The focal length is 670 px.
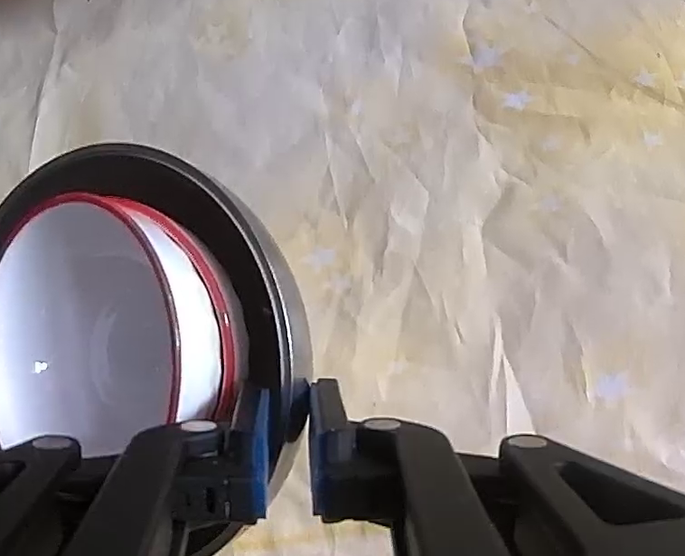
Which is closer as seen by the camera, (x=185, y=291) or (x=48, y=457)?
(x=48, y=457)

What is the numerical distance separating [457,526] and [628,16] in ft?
0.612

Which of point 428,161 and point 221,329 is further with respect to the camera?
point 428,161

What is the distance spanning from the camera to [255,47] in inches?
9.97

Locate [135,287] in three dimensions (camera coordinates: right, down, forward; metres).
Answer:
(-0.048, 0.002, 0.154)

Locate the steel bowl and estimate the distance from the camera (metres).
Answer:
(276, 303), 0.144 metres

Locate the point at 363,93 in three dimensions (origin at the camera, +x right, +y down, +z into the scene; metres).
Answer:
(0.008, -0.063, 0.229)

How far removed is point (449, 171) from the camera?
209 mm

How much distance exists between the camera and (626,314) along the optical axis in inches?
6.98

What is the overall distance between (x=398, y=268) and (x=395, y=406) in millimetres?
42

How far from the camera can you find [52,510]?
76mm

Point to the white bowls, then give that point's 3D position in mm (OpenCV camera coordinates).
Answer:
(95, 330), at (-60, 13, 160)

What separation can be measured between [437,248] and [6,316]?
125mm

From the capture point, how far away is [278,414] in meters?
0.139

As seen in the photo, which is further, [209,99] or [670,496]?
[209,99]

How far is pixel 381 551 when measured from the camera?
0.186 metres

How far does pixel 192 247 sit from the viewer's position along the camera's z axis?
0.148 metres

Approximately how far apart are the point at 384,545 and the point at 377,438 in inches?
3.84

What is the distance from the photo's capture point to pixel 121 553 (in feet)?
0.205
